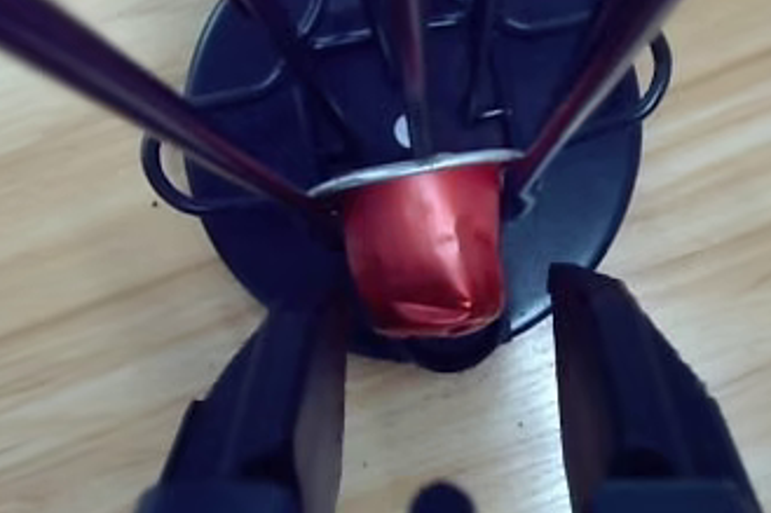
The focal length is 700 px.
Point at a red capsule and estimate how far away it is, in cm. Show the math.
Pixel: (430, 247)
Endpoints: (420, 163), (441, 335)
Span in the image = sqrt((441 - 420)^2 + (335 - 163)^2) = 173 px
Physical span: about 2.8 cm
Distance from the camera = focal length * physical span / span in the image = 700 * 2.8 / 173 = 11.3 cm
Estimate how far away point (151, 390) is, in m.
0.18
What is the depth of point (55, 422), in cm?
17.9
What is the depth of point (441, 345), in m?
0.17
